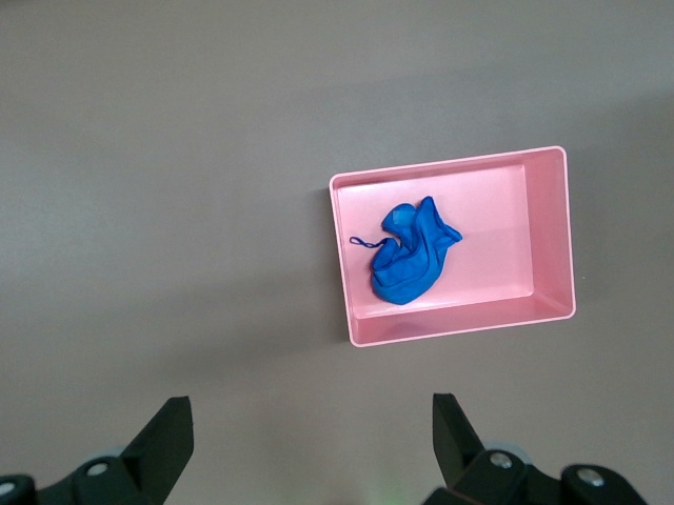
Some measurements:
Prompt: Does this frame include the pink tub?
Response: yes

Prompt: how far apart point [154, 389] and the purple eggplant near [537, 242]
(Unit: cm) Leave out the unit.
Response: can't see any purple eggplant

